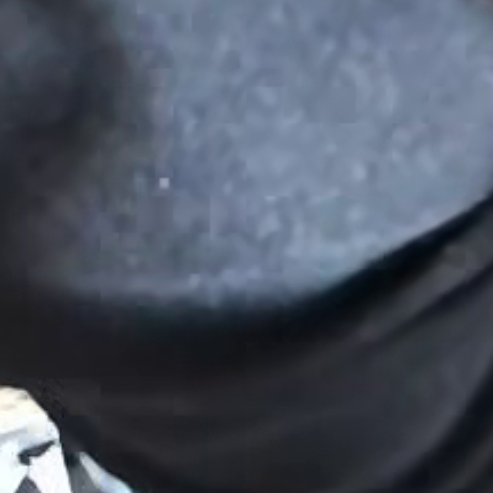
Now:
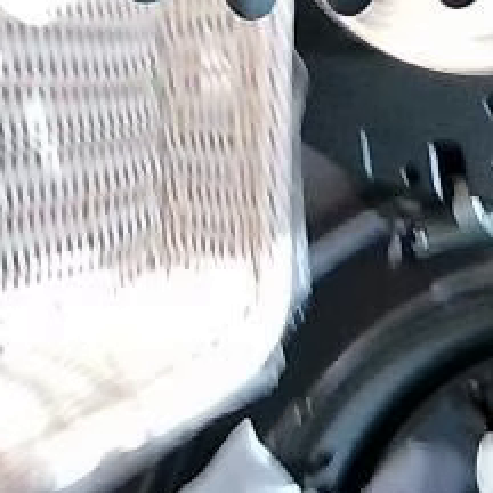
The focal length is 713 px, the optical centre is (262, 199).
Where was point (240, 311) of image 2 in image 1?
hidden
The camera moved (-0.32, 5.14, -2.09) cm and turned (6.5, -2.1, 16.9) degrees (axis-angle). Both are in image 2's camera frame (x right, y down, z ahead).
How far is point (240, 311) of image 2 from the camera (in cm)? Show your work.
Same point in image 1: hidden, so can't triangulate
Depth: about 34.3 cm
